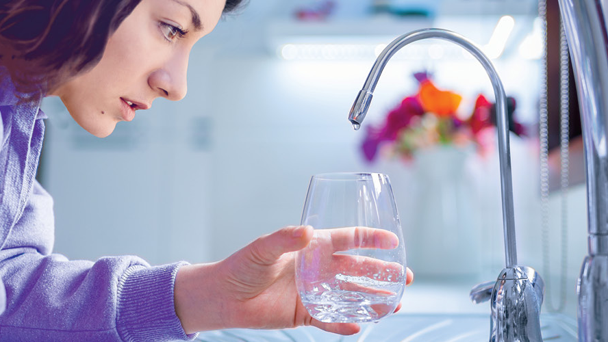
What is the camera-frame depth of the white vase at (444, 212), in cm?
168.8
